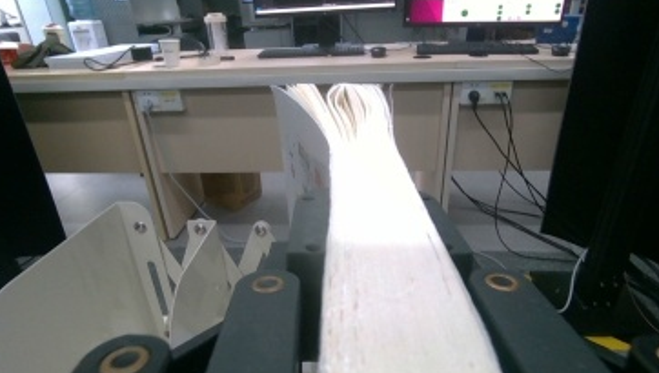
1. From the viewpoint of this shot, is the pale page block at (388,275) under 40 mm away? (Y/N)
N
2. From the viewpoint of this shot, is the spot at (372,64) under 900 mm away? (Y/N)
N
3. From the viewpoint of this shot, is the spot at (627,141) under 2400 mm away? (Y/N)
Y
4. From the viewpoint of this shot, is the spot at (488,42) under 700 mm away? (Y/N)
N
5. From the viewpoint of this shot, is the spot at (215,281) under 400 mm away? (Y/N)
Y
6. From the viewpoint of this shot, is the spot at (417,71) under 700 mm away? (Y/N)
N
